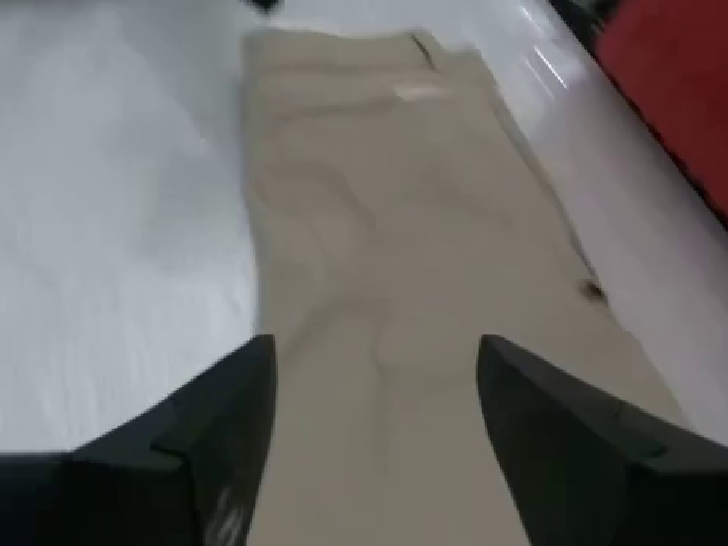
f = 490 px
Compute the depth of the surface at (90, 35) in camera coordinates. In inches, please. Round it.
16 in.
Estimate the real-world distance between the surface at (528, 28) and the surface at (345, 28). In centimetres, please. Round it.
20 cm.
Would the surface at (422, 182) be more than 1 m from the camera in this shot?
No.
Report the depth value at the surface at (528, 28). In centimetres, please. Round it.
53 cm.
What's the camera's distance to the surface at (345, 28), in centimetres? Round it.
48 cm.
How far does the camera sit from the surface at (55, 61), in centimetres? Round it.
40 cm.
